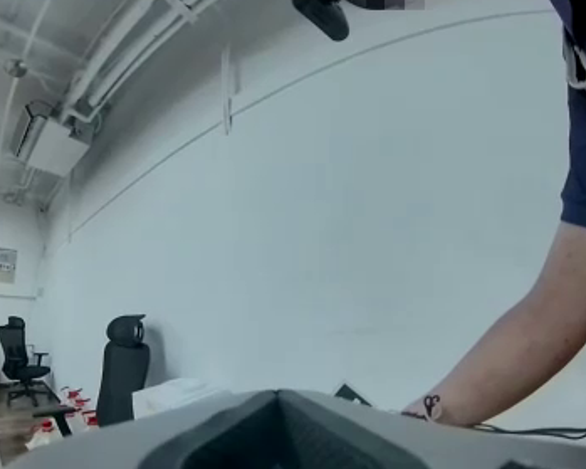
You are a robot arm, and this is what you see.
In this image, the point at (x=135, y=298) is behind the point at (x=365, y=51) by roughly 0.4m.
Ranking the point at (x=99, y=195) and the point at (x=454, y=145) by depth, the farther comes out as the point at (x=99, y=195).
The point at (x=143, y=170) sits 1.6m from the camera.
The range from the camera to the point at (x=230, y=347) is 0.9m.
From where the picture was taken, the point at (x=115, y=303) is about 1.5m away.
